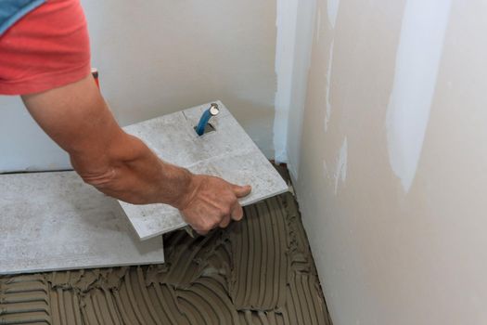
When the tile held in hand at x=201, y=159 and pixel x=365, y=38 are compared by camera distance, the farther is the tile held in hand at x=201, y=159.
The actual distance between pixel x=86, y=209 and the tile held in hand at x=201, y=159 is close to 28 cm.
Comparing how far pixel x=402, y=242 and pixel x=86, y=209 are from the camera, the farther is pixel x=86, y=209.
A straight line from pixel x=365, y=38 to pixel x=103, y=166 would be 43 cm long.
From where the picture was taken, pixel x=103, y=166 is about 128 cm away.
